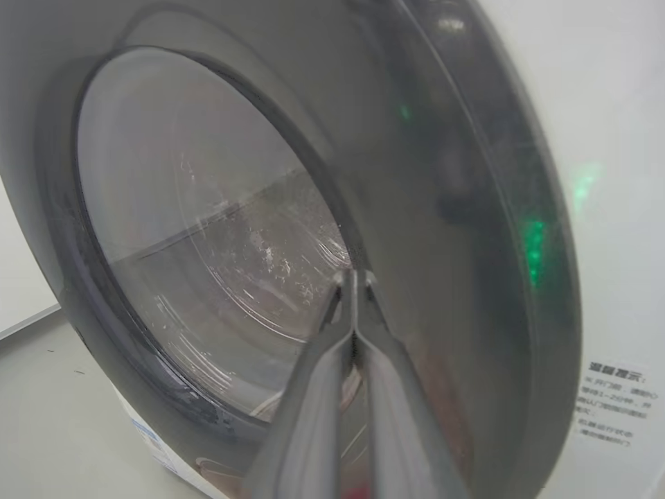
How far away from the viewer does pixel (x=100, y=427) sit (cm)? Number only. 62.4
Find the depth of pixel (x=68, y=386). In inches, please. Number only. 28.1
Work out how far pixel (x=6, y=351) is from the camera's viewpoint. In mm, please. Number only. 804
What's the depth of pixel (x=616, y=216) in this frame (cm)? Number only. 9.6
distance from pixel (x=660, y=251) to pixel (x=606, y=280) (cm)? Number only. 1.6
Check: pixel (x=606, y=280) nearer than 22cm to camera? Yes.
